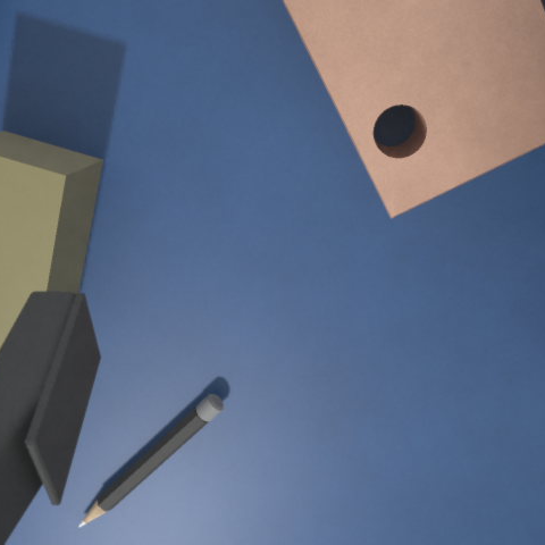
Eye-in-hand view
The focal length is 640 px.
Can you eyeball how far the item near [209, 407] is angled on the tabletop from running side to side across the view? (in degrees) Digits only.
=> 46
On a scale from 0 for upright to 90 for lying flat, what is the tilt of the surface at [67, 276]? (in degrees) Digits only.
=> 0
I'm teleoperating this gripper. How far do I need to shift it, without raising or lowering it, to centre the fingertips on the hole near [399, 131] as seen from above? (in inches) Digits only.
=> 1.2
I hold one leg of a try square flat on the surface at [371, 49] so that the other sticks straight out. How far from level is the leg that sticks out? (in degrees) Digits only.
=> 90
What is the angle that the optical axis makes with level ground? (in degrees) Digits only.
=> 71
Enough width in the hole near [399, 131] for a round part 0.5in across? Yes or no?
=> yes
